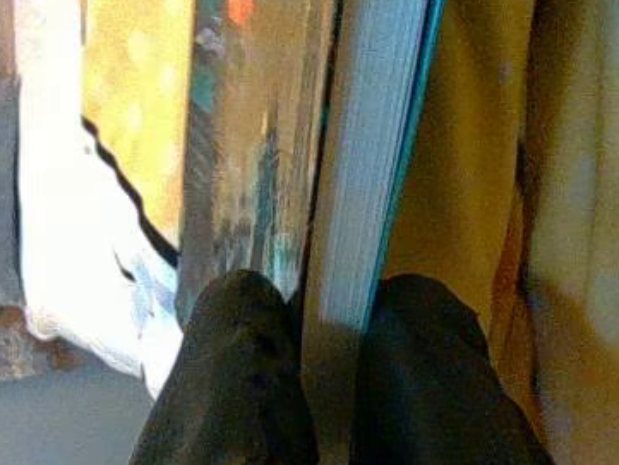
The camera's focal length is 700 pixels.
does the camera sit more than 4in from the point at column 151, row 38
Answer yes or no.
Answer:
Yes
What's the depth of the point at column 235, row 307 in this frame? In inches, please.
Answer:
3.1
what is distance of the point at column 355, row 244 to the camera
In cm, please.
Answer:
7.8
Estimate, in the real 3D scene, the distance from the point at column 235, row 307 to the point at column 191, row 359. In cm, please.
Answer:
0.8
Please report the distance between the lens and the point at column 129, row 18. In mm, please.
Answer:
252
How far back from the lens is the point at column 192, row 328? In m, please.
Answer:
0.080
